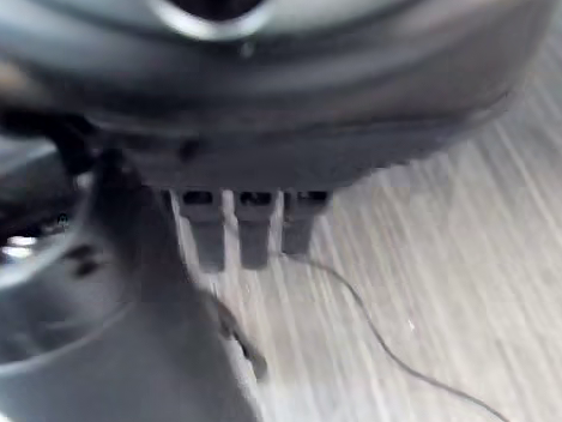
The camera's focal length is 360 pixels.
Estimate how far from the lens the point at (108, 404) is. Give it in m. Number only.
0.058
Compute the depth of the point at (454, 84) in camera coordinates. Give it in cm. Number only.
6.5
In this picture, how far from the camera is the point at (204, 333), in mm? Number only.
75
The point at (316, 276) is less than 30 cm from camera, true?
No
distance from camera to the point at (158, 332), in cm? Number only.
6.0
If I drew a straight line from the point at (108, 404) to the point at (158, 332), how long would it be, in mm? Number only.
14
